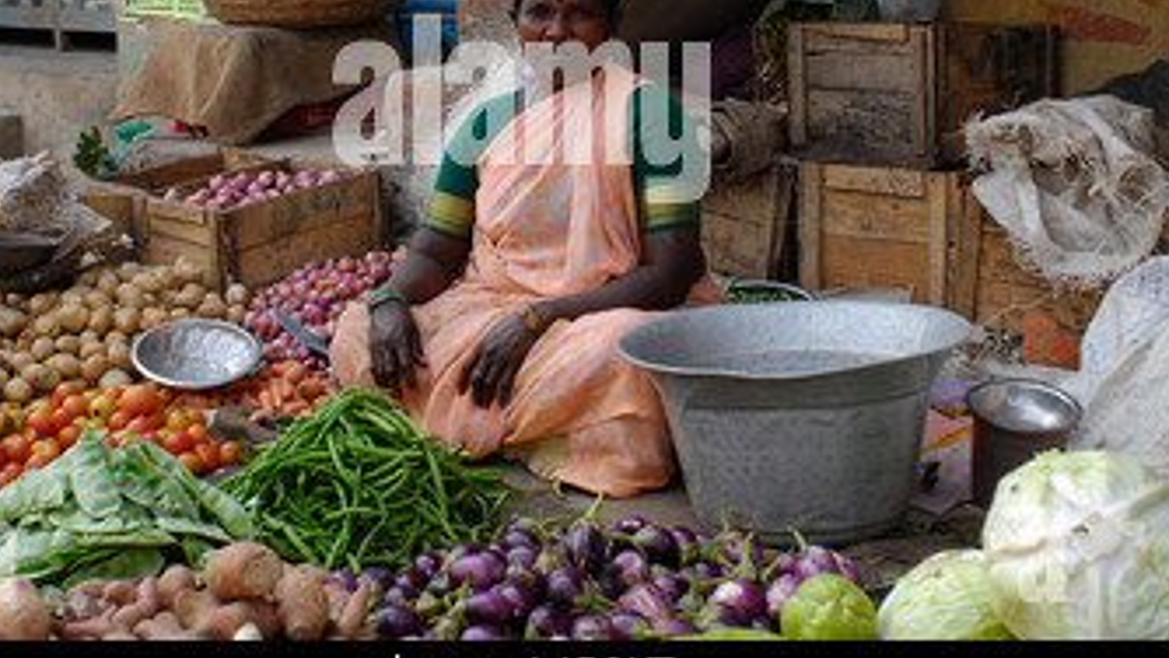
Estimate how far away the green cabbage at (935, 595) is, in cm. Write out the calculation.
Edge pixels: (876, 630), (1008, 630)
Real size ≈ 19.7 cm
Size in the image = 1008 - 876 = 132 px
Focal length ≈ 1400 px
Distance = focal length · real size / size in the image = 1400 · 19.7 / 132 = 208.9 cm
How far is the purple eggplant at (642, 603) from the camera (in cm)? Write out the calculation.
Edge pixels: (621, 594), (671, 613)
Real size ≈ 9.7 cm
Size in the image = √((671 - 621)² + (613 - 594)²) = 53 px
Distance = focal length · real size / size in the image = 1400 · 9.7 / 53 = 256.2 cm
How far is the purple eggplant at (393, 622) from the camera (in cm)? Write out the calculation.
Edge pixels: (369, 622), (423, 622)
Real size ≈ 9.7 cm
Size in the image = 423 - 369 = 54 px
Distance = focal length · real size / size in the image = 1400 · 9.7 / 54 = 251.5 cm
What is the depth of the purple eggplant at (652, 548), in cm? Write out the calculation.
Edge pixels: (634, 546), (679, 546)
Real size ≈ 9.0 cm
Size in the image = 679 - 634 = 45 px
Distance = focal length · real size / size in the image = 1400 · 9.0 / 45 = 280.0 cm
